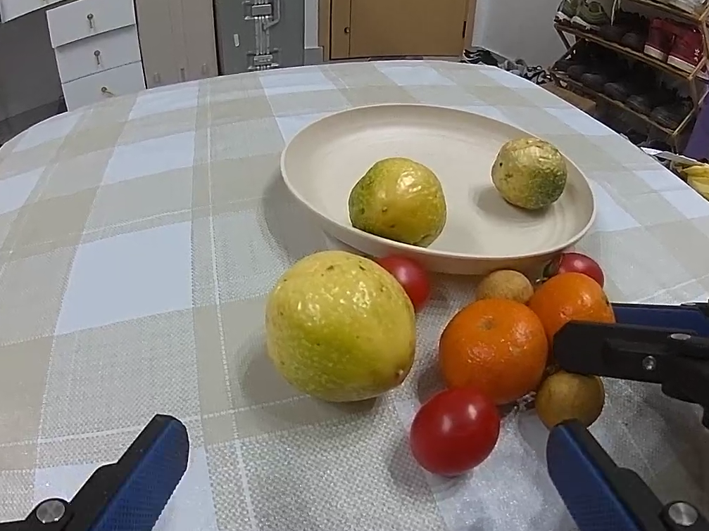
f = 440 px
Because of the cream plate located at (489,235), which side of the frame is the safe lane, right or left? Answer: left
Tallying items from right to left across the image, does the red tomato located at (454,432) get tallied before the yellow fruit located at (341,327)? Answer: yes
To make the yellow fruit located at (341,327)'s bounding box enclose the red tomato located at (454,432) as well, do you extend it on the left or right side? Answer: right
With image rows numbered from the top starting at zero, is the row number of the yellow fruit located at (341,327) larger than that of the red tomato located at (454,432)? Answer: no
